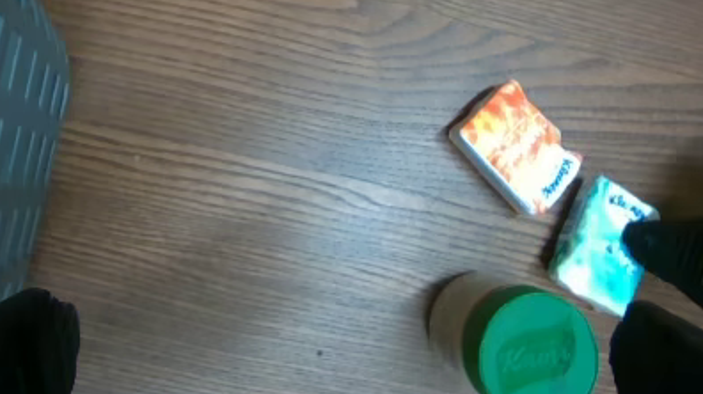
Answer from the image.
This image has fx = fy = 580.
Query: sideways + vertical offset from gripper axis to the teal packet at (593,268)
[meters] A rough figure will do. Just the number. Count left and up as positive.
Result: (-0.16, -0.17)
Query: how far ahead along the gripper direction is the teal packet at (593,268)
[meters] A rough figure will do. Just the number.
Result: 0.21
